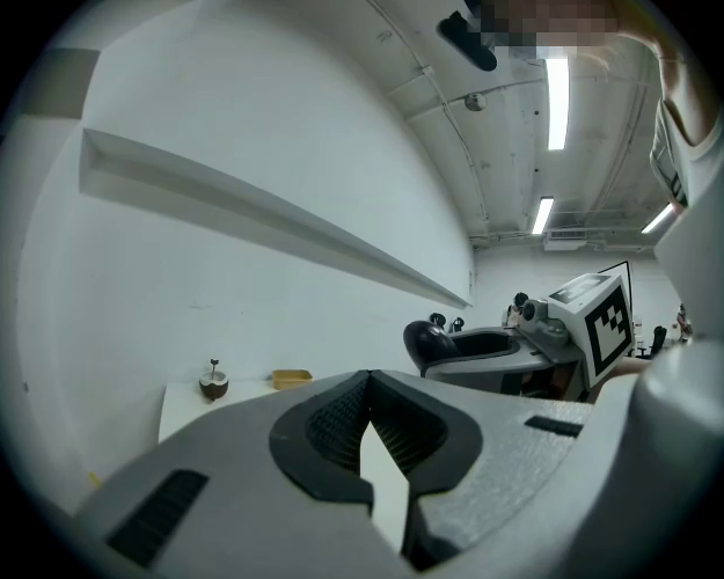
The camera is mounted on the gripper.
Operator: How far are the eggplant located at (429, 338) and the surface at (305, 342) from each other? No need to be exact.
Robot: I'd say 32 inches.
Operator: Estimate how far from the lens the eggplant located at (429, 338) is. No need to be exact.
Robot: Roughly 6 inches from the viewpoint.
Operator: depth of the surface at (509, 196)
No need to be exact.
Robot: 92 inches or so.
Operator: Camera distance of the surface at (466, 379)? No need to be exact.
Robot: It's roughly 4 inches from the lens.
Operator: distance from camera to the surface at (374, 170)? No need to be exact.
Robot: About 40 inches.
Operator: Find the distance between the surface at (466, 379) and the surface at (207, 298). No need to be exact.
Robot: It's about 31 inches.
Operator: What distance is the surface at (207, 298) from the camera at? No need to be exact.
Robot: 21 inches or so.
Operator: What's the z-distance of the surface at (337, 258) from the camera? No need to be exact.
Robot: That's 39 inches.
